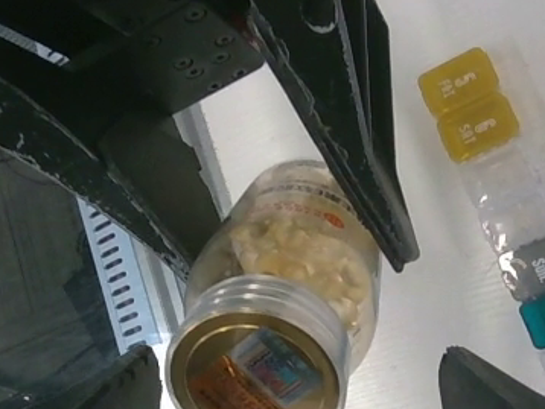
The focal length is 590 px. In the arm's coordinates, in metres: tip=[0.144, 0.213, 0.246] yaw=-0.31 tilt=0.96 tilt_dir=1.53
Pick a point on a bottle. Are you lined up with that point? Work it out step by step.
Bottle: at (268, 344)
Spot straight below the gripper: (301, 357)
Offset right in the picture ≈ 0.005 m (measured parallel to the ground, though from here the point appears left of the landing spot)
Offset up in the picture ≈ 0.005 m
Picture right, in the arm's axes = (cos(yaw), sin(yaw)) = (cos(-0.31), sin(-0.31)) = (0.952, -0.305)
Picture up, in the arm's axes = (-sin(yaw), cos(yaw)) = (0.305, 0.952)
Move = offset right · picture right + offset up · picture up = 0.005 · (0.952, -0.305) + 0.005 · (0.305, 0.952) = (0.006, 0.003) m
Goal = tip + move = (0.144, 0.213) + (0.006, 0.003) = (0.150, 0.216) m
Distance to move = √(0.006² + 0.003²) = 0.007 m
Lined up (within 0.02 m)? 0.007 < 0.02, so yes
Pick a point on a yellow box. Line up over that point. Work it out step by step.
Yellow box: at (465, 78)
Spot straight below the gripper: (301, 357)
Offset right in the picture ≈ 0.022 m
Offset up in the picture ≈ 0.142 m
Picture right, in the arm's axes = (cos(yaw), sin(yaw)) = (cos(-0.31), sin(-0.31)) = (0.952, -0.305)
Picture up, in the arm's axes = (-sin(yaw), cos(yaw)) = (0.305, 0.952)
Move = offset right · picture right + offset up · picture up = 0.022 · (0.952, -0.305) + 0.142 · (0.305, 0.952) = (0.064, 0.128) m
Goal = tip + move = (0.144, 0.213) + (0.064, 0.128) = (0.208, 0.341) m
Distance to move = √(0.064² + 0.128²) = 0.143 m
Lined up to begin with (within 0.02 m)? 0.143 ≥ 0.02, so no
